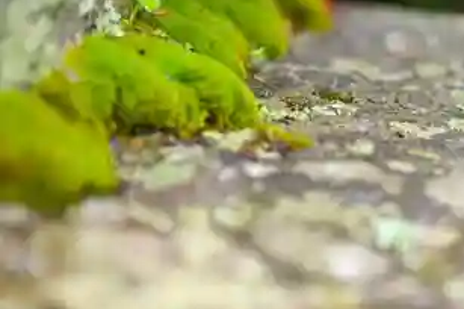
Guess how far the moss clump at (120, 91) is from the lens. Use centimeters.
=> Looks like 49.4 cm.
